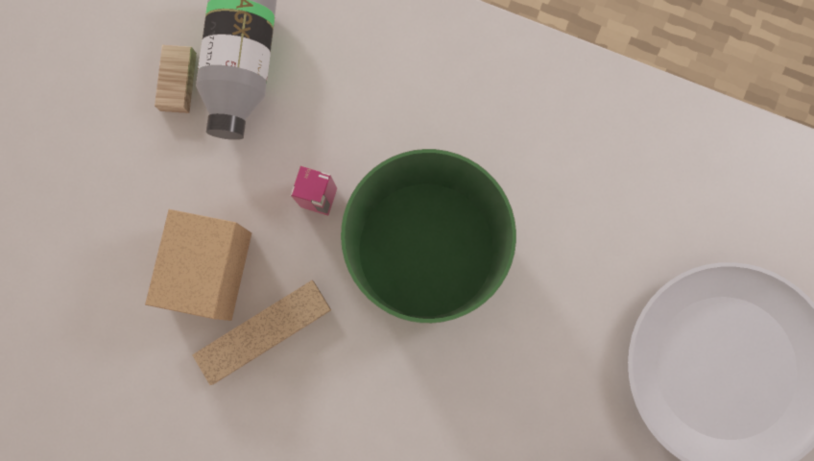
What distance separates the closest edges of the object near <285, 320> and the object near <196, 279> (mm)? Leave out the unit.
8

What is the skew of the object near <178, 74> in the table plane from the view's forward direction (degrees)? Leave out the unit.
7

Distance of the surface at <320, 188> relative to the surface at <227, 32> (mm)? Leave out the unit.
145

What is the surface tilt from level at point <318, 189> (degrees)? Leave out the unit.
1

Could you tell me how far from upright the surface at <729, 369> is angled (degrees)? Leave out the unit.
90

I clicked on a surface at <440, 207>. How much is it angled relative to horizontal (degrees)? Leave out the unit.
0

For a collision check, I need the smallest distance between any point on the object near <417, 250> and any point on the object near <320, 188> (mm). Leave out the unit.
24

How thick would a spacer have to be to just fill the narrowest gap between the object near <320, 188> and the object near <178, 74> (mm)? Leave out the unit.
118

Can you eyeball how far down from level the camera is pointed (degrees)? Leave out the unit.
82

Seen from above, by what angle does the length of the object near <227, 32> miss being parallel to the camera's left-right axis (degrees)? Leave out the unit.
85

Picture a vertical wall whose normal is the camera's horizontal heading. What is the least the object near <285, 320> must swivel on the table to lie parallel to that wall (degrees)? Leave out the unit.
32

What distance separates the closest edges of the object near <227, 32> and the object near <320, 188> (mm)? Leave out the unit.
59

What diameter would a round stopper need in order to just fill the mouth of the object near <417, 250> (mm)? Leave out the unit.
118

